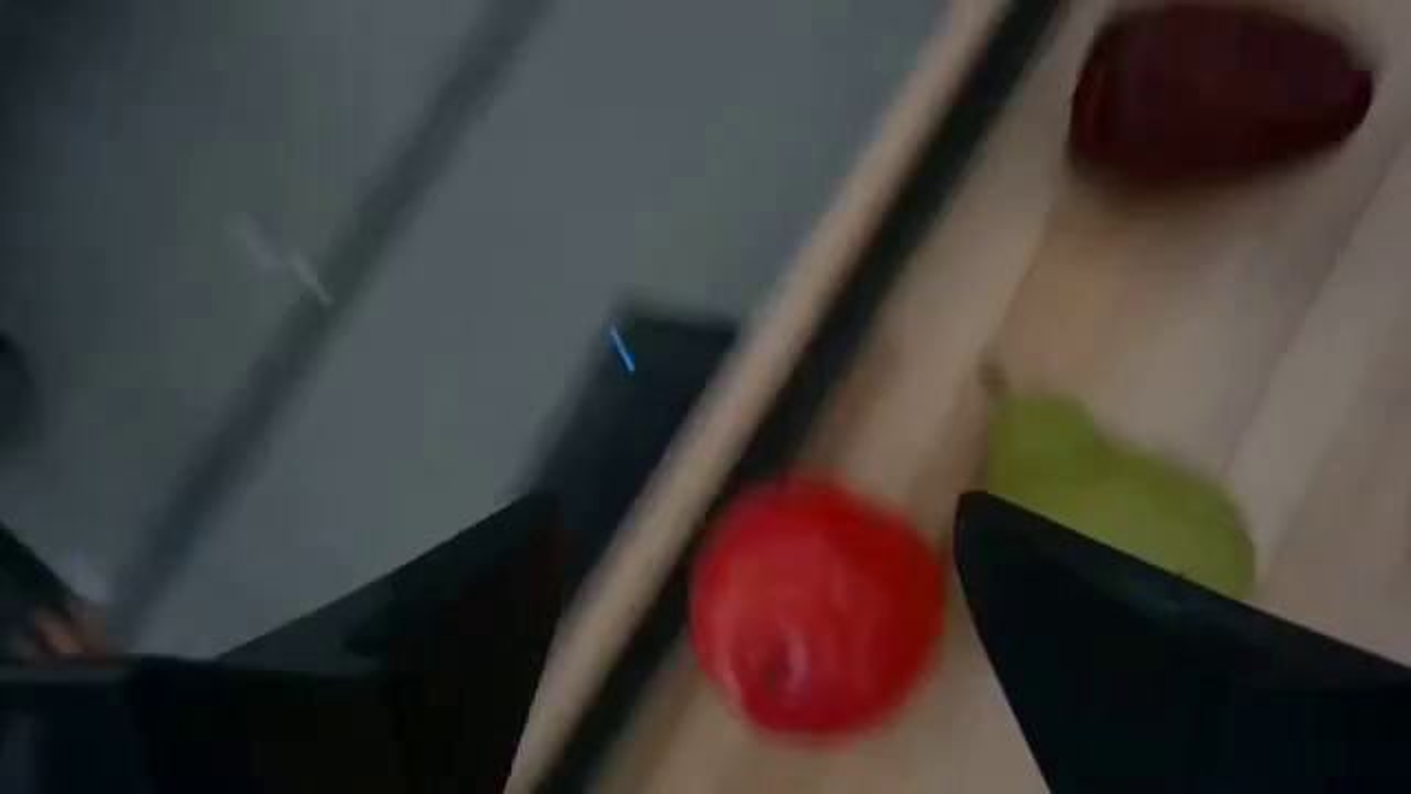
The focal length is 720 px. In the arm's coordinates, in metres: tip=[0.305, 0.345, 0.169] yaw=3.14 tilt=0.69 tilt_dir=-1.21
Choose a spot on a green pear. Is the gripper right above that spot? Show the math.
Green pear: pixel (1129, 497)
Going straight down, the gripper lands at: (846, 567)
Gap right in the image ≈ 0.077 m
Gap up in the image ≈ 0.018 m
Image right, in the arm's axes = (cos(yaw), sin(yaw)) = (cos(3.14), sin(3.14)) = (-1.000, 0.002)
Image up, in the arm's axes = (-sin(yaw), cos(yaw)) = (-0.002, -1.000)
Move = gap right × image right + gap up × image up = 0.077 × (-1.000, 0.002) + 0.018 × (-0.002, -1.000) = (-0.077, -0.018) m
Target = tip + move = (0.305, 0.345) + (-0.077, -0.018) = (0.228, 0.327) m
Length of the move = √((-0.077)² + (-0.018)²) = 0.079 m
Lined up (within 0.02 m)? 0.079 ≥ 0.02, so no
